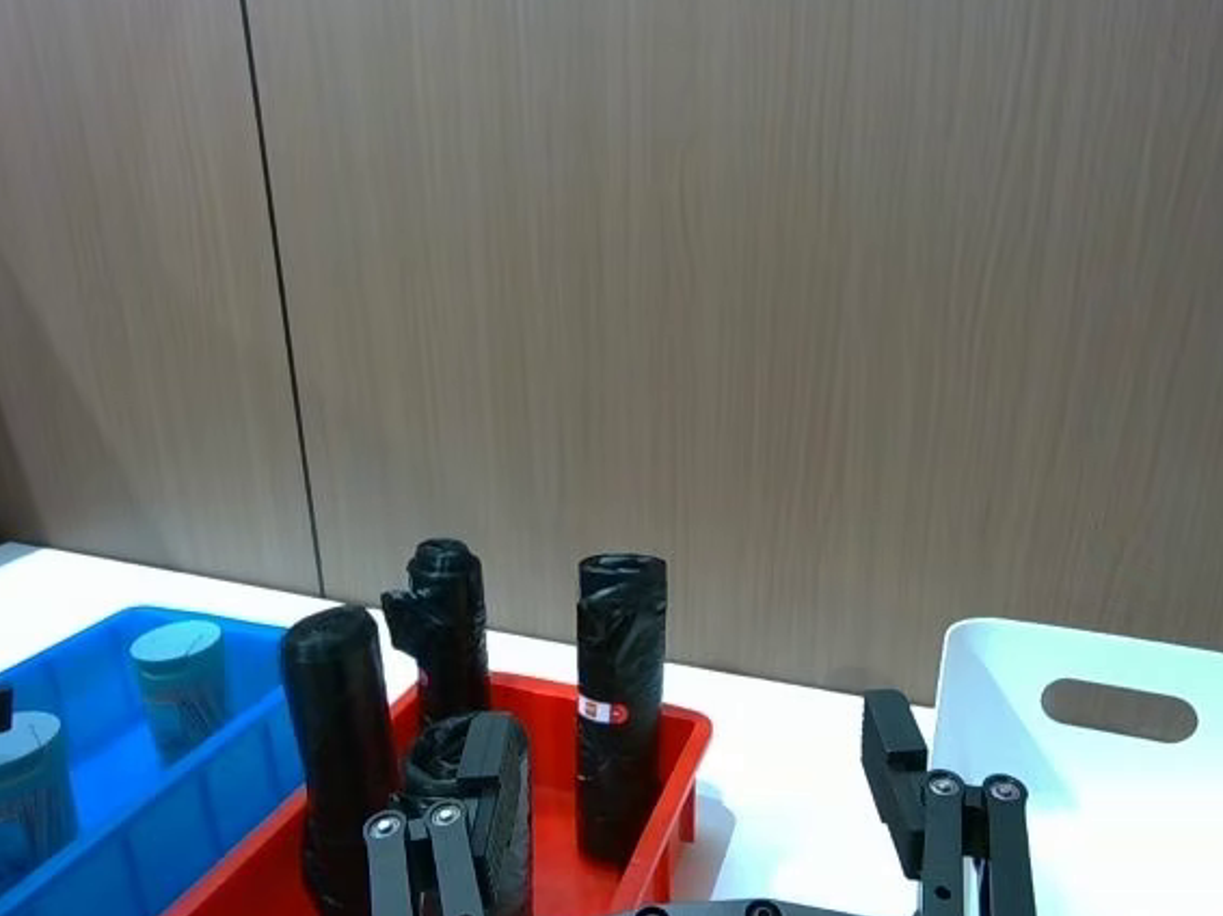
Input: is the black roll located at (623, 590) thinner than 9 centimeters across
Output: Yep
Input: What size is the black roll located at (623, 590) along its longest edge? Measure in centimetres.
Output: Approx. 16.1 centimeters
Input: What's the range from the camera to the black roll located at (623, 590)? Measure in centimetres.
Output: Approx. 41.7 centimeters
